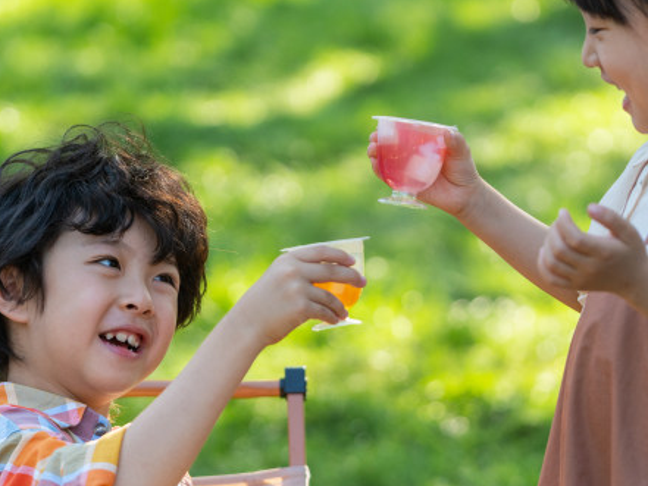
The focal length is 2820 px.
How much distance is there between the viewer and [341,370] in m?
10.2

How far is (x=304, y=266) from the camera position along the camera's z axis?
3.74 meters

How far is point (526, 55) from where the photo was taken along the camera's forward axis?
16.4 m

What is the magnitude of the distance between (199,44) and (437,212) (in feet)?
12.7

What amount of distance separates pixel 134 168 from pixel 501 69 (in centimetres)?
1139

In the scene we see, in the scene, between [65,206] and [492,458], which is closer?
[65,206]

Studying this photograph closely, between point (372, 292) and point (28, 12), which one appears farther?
point (28, 12)

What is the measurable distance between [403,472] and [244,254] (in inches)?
106

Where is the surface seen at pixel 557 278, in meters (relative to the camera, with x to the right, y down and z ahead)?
(0.30, 0.05, 3.67)

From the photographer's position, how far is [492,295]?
37.0 feet

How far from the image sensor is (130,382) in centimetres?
434

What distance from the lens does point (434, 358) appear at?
10291 mm

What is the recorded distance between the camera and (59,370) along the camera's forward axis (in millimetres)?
4305

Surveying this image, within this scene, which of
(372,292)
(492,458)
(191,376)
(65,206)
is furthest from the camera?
(372,292)

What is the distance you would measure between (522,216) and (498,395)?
16.2 feet

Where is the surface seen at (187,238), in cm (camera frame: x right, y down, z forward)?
(-22, -1, 456)

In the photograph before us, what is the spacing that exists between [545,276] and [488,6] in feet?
45.1

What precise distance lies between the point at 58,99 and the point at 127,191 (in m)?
10.2

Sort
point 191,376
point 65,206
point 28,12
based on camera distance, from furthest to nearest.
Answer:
point 28,12
point 65,206
point 191,376

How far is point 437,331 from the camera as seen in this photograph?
10.7 metres

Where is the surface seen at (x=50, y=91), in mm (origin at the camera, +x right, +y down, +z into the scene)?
(-1422, -788, 14740)

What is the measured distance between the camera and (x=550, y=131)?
1422cm

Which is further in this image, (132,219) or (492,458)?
(492,458)
